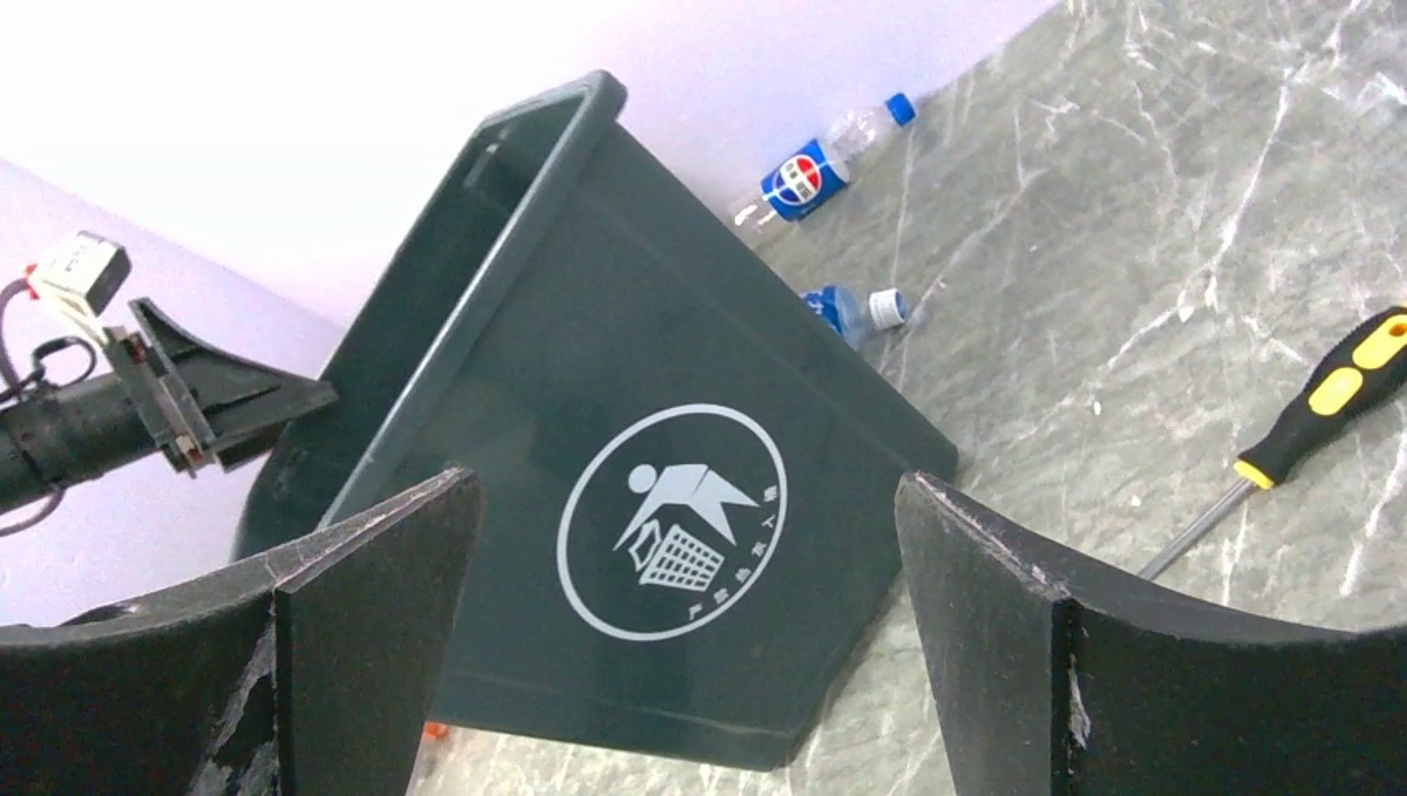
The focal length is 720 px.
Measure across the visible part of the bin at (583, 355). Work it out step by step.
True span: about 40.8 cm
Opposite edges: (369, 302), (874, 617)
Span in the image = sqrt((874 - 369)^2 + (617 - 302)^2) = 595 px
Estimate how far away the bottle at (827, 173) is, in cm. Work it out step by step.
True span: about 5.8 cm
Opposite edges: (806, 145), (840, 190)
Span in the image = sqrt((840 - 806)^2 + (190 - 145)^2) = 56 px
Distance from the camera = focal length * true span / span in the image = 720 * 5.8 / 56 = 74.6 cm
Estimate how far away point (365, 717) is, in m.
0.10
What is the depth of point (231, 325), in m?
0.95
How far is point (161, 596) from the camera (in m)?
0.08
